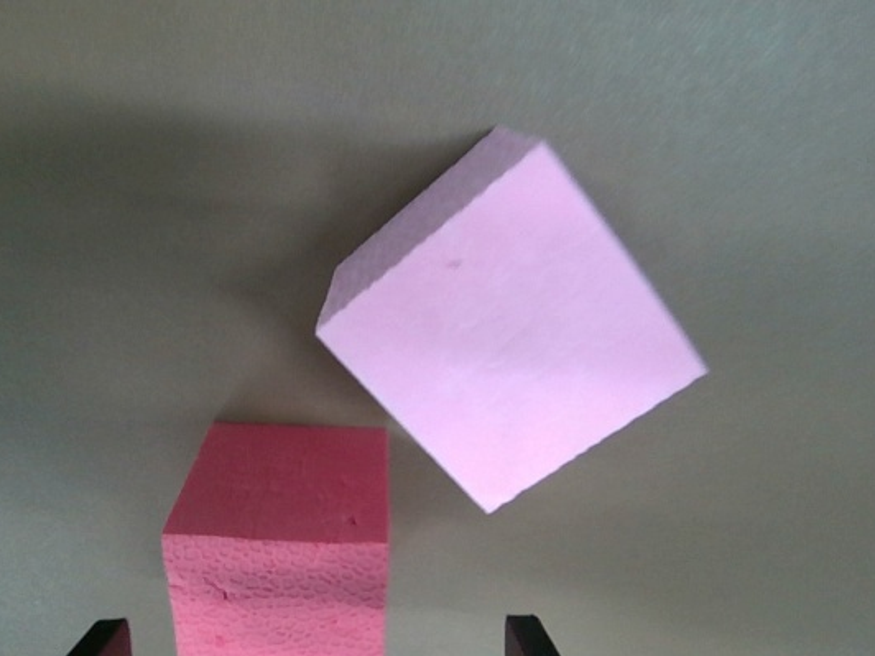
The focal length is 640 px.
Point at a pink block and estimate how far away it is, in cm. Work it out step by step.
Position in the image: (513, 339)
Edges: (385, 407), (616, 238)
Size in pixels = √((616 − 385)² + (407 − 238)²) = 286 px
Actual size ≈ 5.9 cm
Distance = focal length × actual size / size in pixels = 640 × 5.9 / 286 = 13.2 cm
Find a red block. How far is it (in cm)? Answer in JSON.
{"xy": [278, 561], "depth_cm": 16.4}
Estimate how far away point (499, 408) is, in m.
0.142
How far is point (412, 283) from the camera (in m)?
0.131
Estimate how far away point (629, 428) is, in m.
0.207
